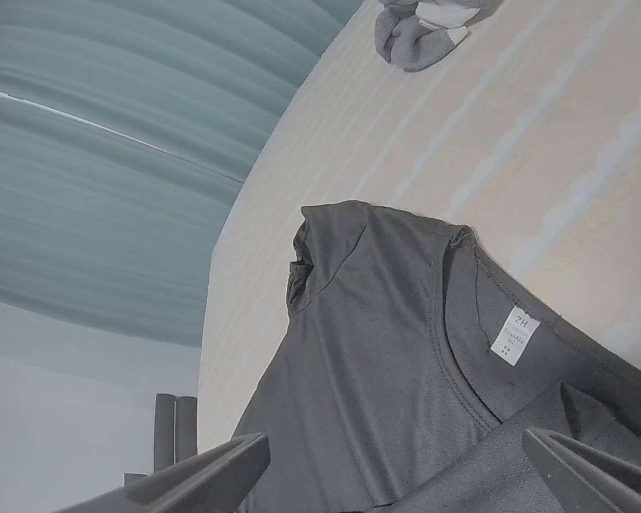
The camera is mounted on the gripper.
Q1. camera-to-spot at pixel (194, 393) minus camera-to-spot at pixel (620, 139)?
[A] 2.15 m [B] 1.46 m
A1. A

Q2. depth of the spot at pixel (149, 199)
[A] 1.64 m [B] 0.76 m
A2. A

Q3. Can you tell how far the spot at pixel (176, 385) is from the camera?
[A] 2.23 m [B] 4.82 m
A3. A

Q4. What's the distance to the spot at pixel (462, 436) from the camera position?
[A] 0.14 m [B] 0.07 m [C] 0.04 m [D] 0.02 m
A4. A

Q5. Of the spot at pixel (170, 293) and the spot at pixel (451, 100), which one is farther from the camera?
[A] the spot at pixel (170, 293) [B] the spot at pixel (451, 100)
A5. A

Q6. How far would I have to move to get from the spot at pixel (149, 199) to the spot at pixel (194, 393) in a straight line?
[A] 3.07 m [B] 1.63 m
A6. B

